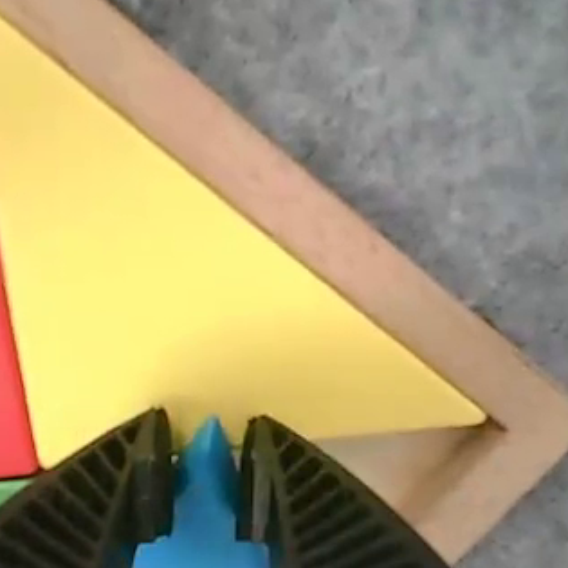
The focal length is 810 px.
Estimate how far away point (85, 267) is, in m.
0.123
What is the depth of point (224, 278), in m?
0.124
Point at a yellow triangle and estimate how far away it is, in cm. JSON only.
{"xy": [152, 298], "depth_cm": 12.5}
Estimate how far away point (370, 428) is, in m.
0.132
